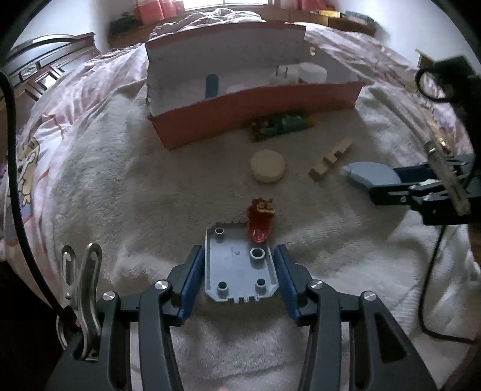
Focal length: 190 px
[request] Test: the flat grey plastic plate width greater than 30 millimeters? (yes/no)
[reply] Yes
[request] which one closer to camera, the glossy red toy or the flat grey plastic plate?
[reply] The flat grey plastic plate
